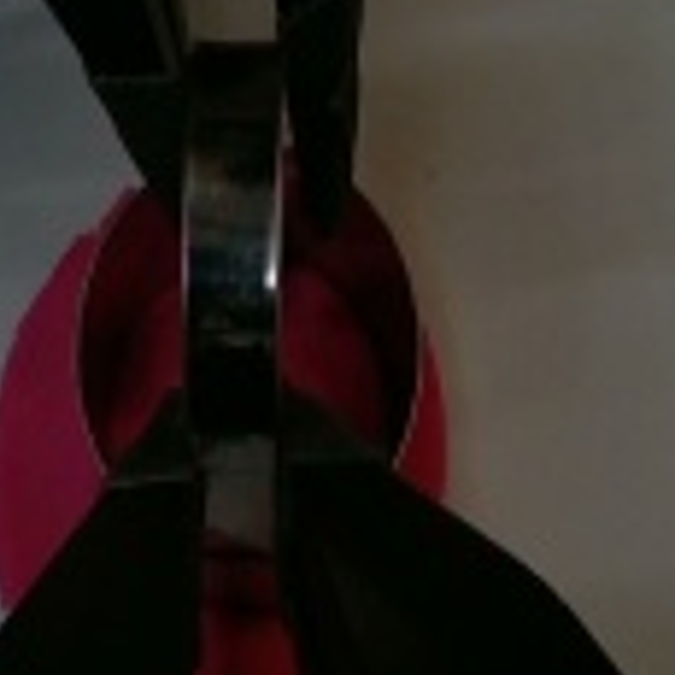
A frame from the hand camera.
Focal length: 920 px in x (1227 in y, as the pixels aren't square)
### What distance is there between point (454, 331) and point (425, 14)? In centimetres, please.
The Euclidean distance from point (454, 331) to point (425, 14) measures 4.7 centimetres.

### What's the straight distance from point (378, 96) over to point (495, 143)? In centimetres, please.
The segment joining point (378, 96) and point (495, 143) has a length of 2.2 centimetres.

### How far away from the viewer does point (484, 360) sit? In centimetres, please.
The camera sees point (484, 360) at a depth of 16.5 centimetres.

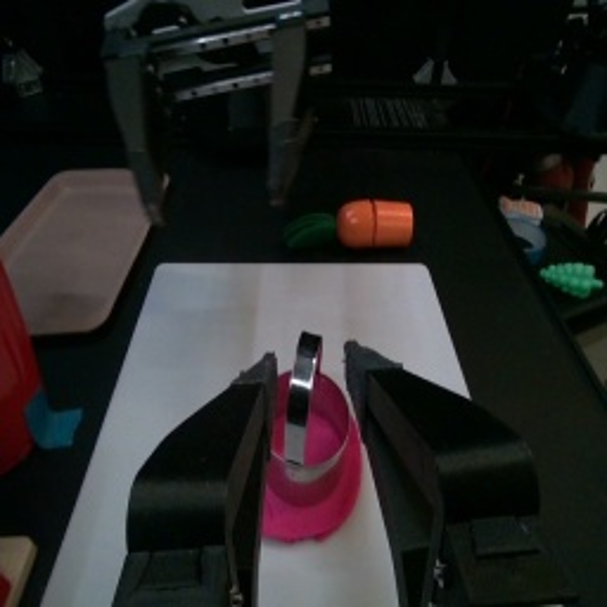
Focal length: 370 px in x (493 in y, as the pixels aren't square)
### What distance is there between point (551, 311) and the toy carrot at (373, 221)? In centimetres, please.
The Euclidean distance from point (551, 311) to the toy carrot at (373, 221) measures 17.9 centimetres.

### What's the straight distance from point (494, 432) over to point (250, 224)? In centimetres, please.
The segment joining point (494, 432) and point (250, 224) has a length of 38.9 centimetres.

### How far away from the viewer does point (548, 344) sit? In centimetres, please.
The camera sees point (548, 344) at a depth of 32.6 centimetres.

